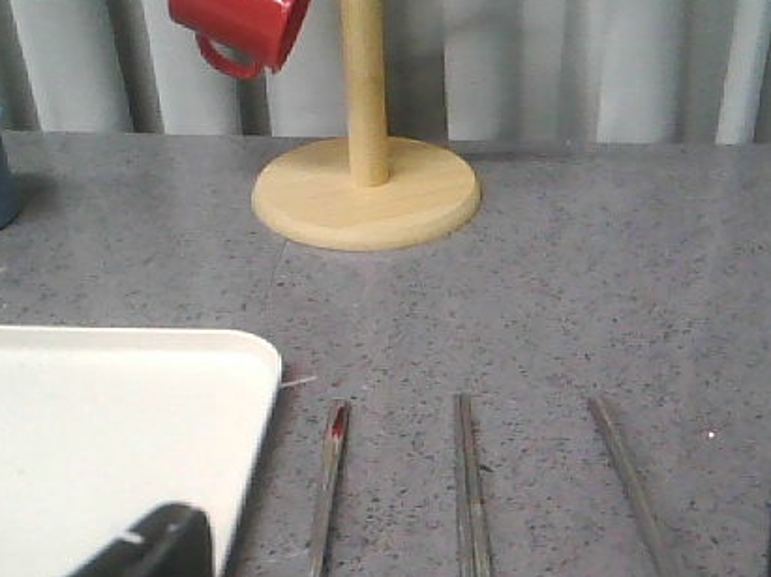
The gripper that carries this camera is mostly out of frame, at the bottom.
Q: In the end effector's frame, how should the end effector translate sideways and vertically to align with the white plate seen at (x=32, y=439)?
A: Left 8 inches, down 5 inches.
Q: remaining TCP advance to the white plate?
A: 11 inches.
